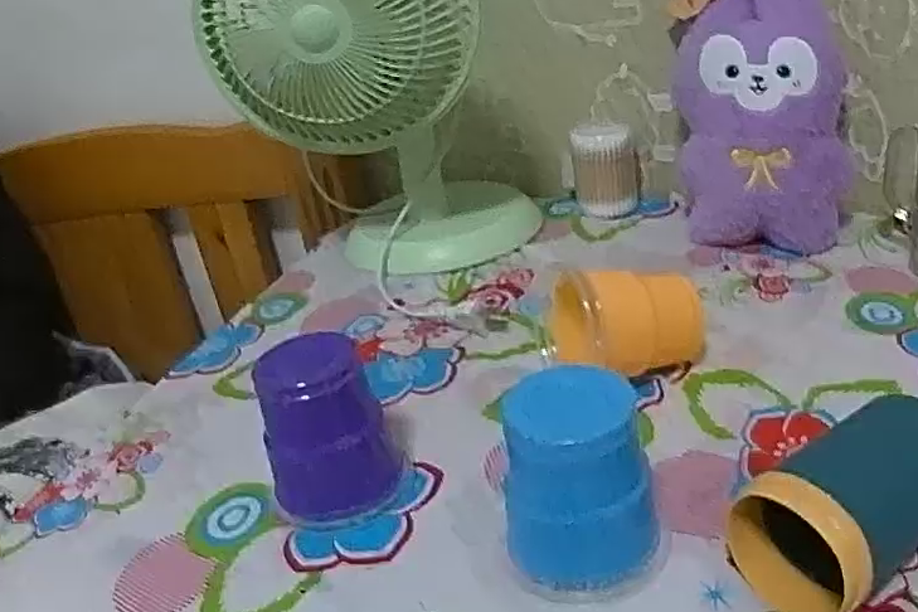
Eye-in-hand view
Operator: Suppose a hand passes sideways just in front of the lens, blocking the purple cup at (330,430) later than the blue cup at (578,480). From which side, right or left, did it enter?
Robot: Right.
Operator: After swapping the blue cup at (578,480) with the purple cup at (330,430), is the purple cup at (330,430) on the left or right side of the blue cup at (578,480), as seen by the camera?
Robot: Right.
